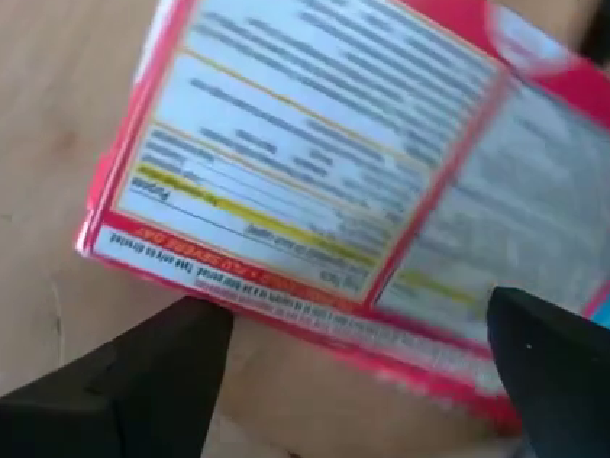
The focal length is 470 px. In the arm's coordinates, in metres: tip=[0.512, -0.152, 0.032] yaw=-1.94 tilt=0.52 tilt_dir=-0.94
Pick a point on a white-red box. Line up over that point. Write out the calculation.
White-red box: pixel (400, 173)
Spot straight below the gripper: (360, 302)
Error right in the picture ≈ -0.001 m
Error up in the picture ≈ 0.027 m
Picture right, in the arm's axes = (cos(yaw), sin(yaw)) = (cos(-1.94), sin(-1.94)) = (-0.361, -0.933)
Picture up, in the arm's axes = (-sin(yaw), cos(yaw)) = (0.933, -0.361)
Move = error right × picture right + error up × picture up = -0.001 × (-0.361, -0.933) + 0.027 × (0.933, -0.361) = (0.026, -0.009) m
New position = tip + move = (0.512, -0.152) + (0.026, -0.009) = (0.538, -0.161) m
Distance to move = √(0.026² + (-0.009)²) = 0.028 m
Lined up already (within 0.02 m)? 0.028 ≥ 0.02, so no
